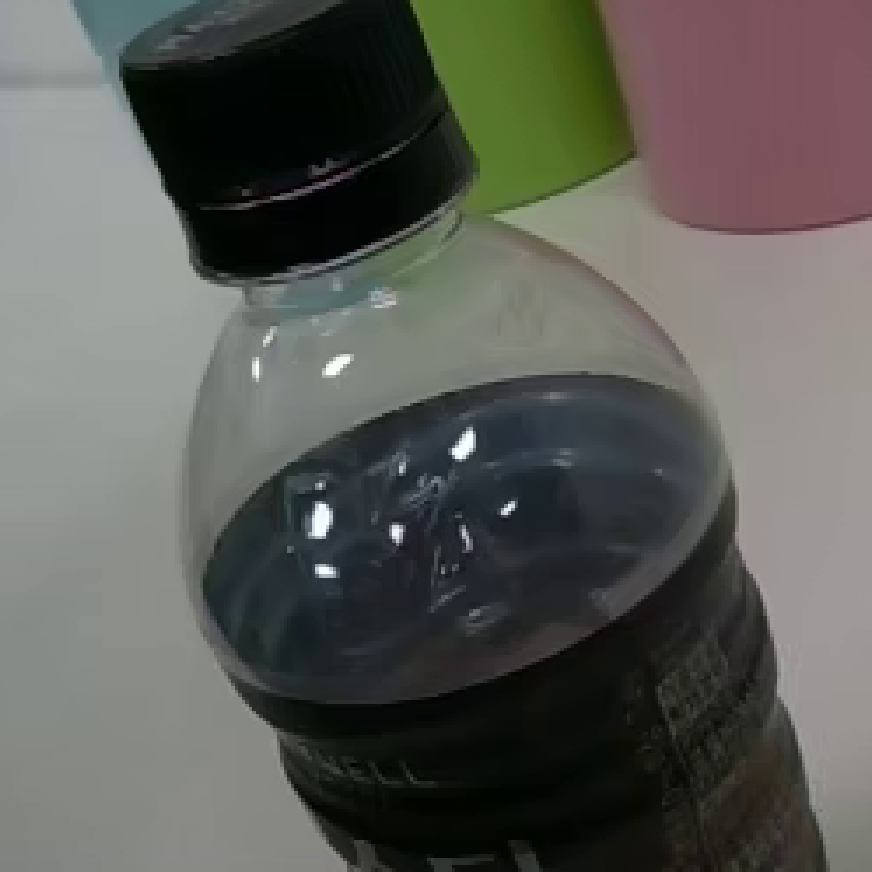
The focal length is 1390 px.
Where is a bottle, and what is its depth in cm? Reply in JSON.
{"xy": [481, 565], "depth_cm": 14.7}
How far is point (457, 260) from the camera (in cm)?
14.7
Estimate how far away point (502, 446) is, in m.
0.148
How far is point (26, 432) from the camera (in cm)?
53.3
